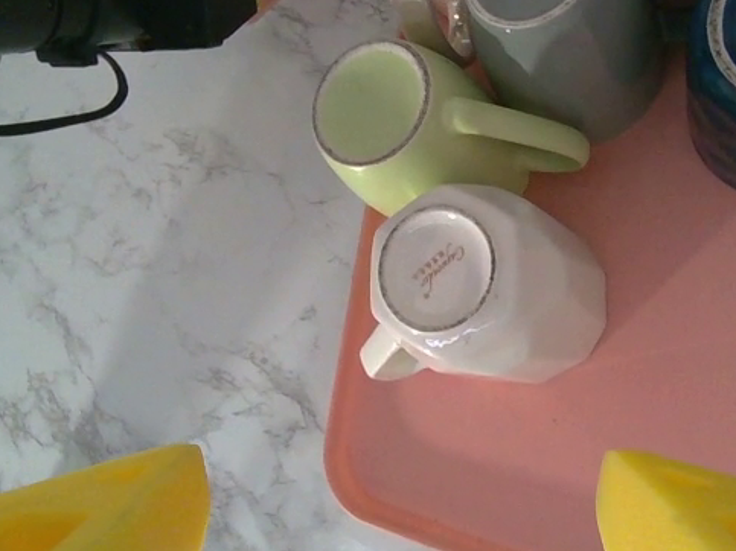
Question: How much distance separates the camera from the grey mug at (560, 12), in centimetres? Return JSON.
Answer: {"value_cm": 21.0}

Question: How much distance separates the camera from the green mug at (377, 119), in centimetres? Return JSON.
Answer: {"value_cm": 24.4}

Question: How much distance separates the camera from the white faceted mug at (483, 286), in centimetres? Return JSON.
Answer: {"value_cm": 20.1}

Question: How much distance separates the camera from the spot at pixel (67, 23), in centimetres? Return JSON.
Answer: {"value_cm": 23.8}

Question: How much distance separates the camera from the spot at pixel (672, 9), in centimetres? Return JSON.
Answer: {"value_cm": 24.9}

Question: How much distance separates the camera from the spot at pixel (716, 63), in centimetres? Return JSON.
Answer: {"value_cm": 19.5}

